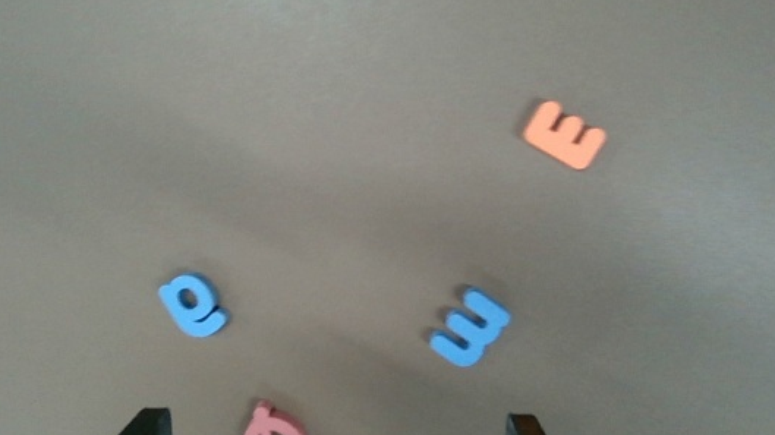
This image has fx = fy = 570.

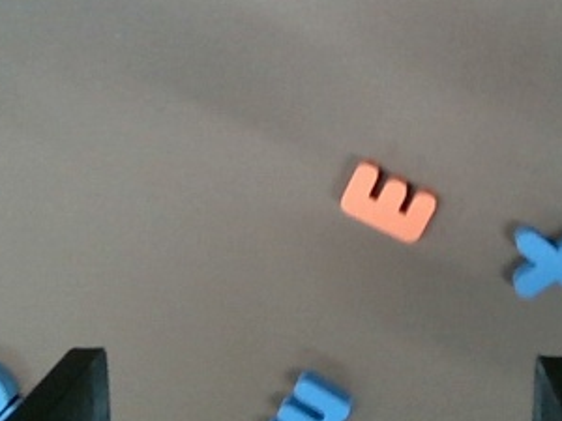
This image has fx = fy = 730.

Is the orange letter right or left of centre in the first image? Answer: right
